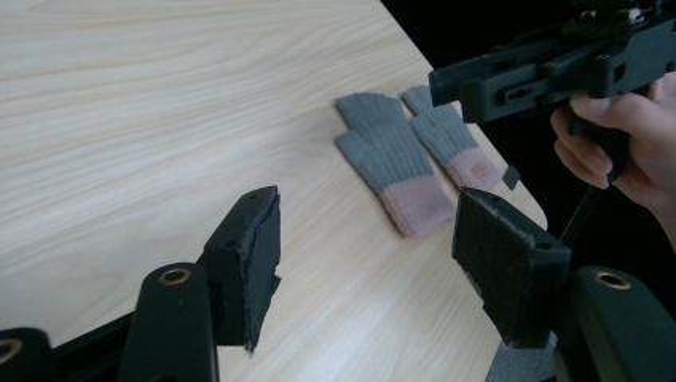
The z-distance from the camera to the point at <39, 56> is 216 millimeters.
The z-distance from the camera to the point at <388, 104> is 379 millimeters.
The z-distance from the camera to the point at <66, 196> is 192 millimeters.
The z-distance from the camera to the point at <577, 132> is 236 millimeters.
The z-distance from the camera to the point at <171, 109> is 249 millimeters.
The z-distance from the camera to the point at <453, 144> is 409 millimeters.
